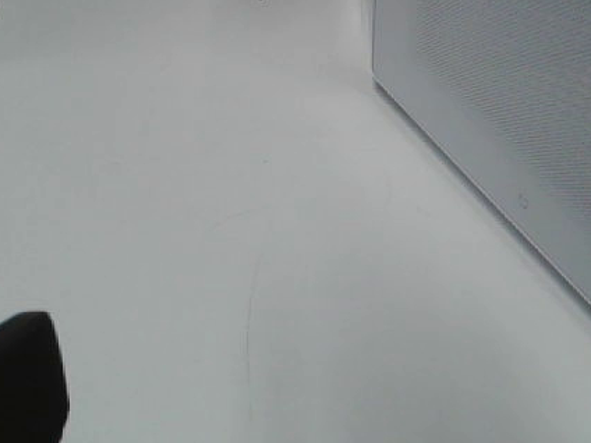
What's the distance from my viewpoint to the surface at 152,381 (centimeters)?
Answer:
Approximately 39.6 centimeters
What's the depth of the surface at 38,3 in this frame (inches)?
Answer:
Approximately 25.5 inches
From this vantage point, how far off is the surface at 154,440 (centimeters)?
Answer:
Approximately 37.4 centimeters
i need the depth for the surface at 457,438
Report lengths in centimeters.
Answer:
Approximately 36.1 centimeters
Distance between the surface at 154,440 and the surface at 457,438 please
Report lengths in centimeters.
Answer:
Approximately 16.0 centimeters
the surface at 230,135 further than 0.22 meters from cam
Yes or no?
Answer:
Yes
